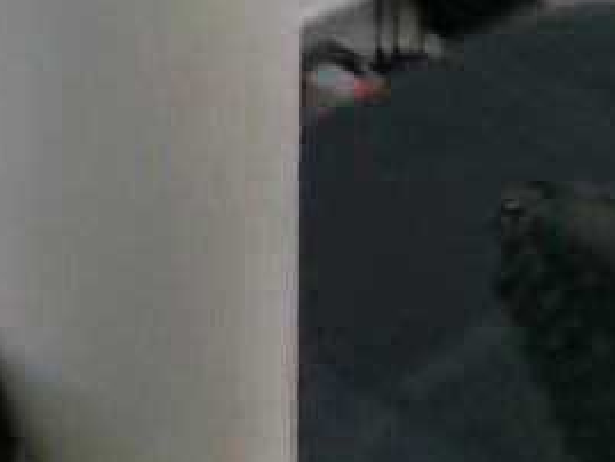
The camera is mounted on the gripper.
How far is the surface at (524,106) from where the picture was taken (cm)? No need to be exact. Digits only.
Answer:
54
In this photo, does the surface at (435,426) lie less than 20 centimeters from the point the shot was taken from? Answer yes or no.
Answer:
No
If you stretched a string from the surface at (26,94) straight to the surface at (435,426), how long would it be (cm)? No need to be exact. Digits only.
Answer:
28
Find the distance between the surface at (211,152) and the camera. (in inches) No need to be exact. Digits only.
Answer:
3
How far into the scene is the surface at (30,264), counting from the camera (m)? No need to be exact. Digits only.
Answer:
0.08
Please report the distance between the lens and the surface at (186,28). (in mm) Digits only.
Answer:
74
